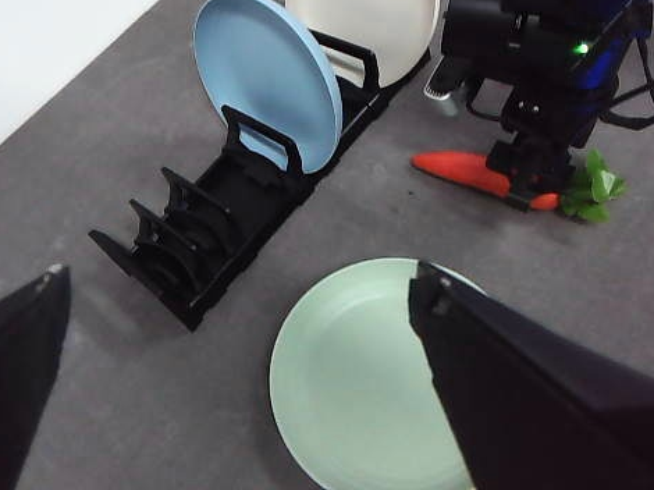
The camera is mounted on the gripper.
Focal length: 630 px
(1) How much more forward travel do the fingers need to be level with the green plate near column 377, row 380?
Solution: 0.316 meters
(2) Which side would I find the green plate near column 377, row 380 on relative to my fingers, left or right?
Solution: right
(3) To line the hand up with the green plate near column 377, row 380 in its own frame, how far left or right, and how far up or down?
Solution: right: 0.114 meters, down: 0.289 meters
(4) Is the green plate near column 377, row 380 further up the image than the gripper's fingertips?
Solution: no
